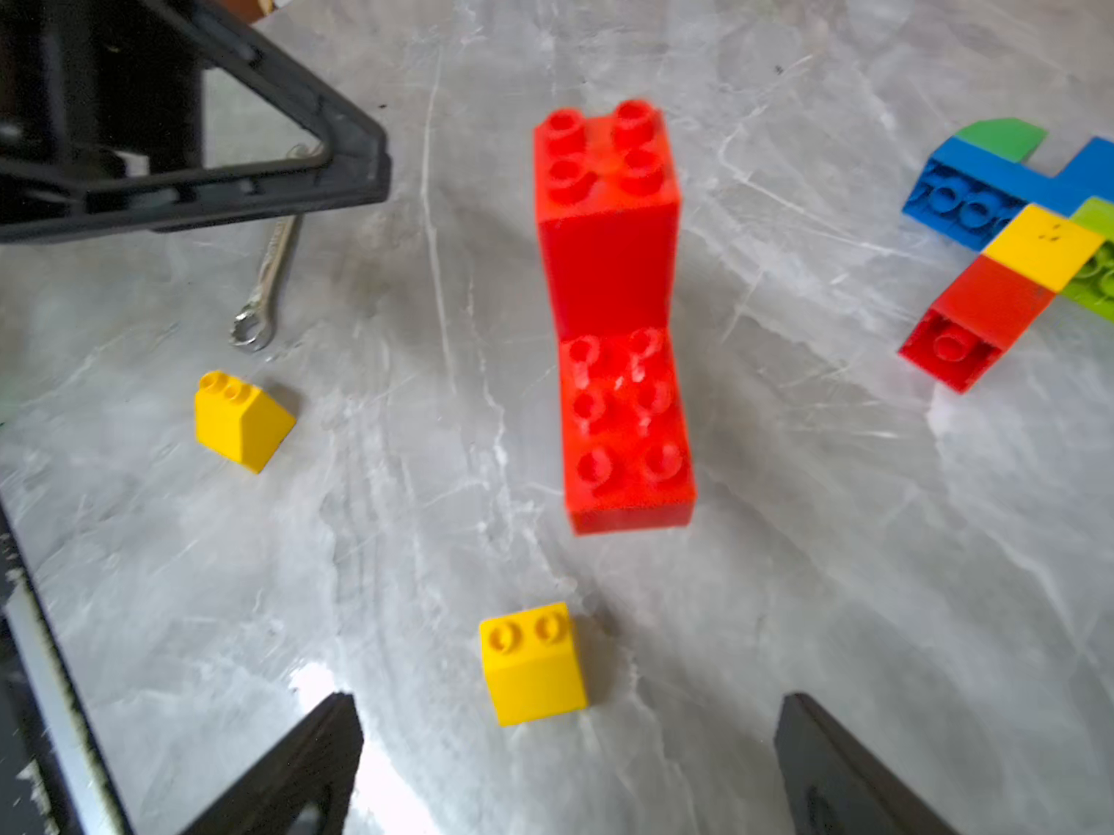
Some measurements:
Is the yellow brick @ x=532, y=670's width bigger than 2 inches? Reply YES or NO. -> NO.
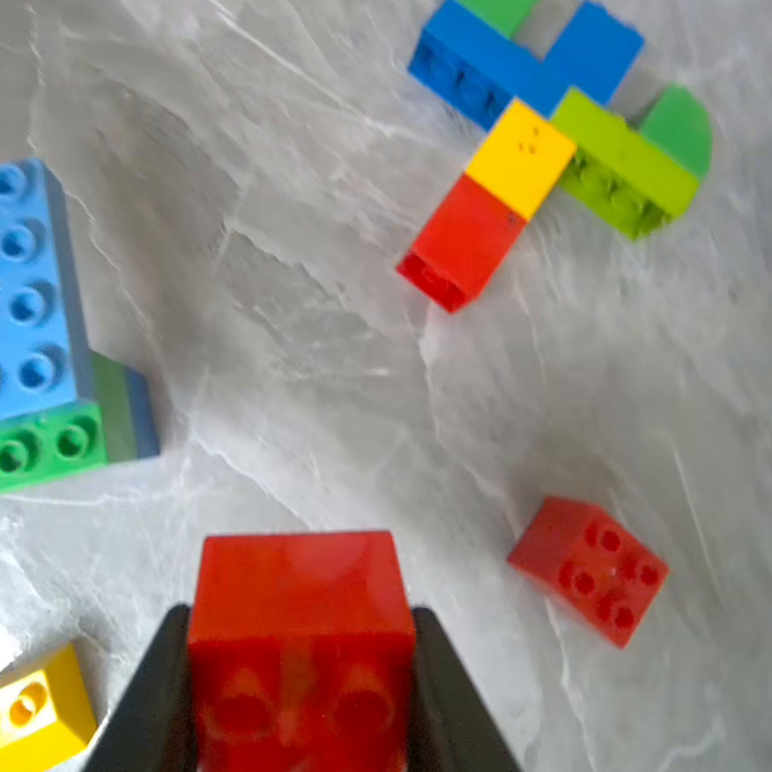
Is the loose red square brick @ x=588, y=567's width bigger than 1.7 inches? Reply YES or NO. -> NO.
